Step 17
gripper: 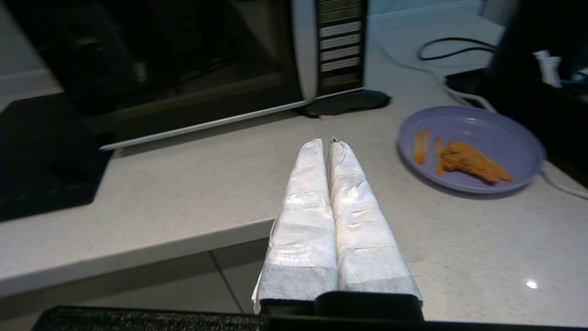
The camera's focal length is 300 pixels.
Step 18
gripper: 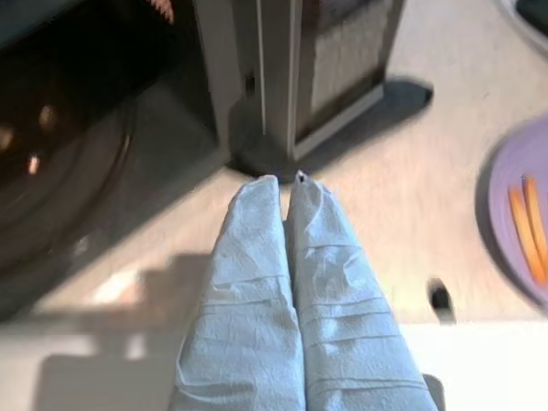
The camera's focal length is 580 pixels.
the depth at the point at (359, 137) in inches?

19.5in

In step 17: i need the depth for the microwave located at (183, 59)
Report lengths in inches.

17.5in

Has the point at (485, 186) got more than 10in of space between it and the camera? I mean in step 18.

yes

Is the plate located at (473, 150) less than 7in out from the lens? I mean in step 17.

no

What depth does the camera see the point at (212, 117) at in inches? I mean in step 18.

17.2in

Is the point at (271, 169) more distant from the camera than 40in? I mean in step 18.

no

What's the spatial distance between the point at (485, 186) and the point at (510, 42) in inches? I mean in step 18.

6.0in

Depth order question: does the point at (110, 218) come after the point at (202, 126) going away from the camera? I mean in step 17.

no

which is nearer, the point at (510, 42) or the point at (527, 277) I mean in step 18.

the point at (527, 277)

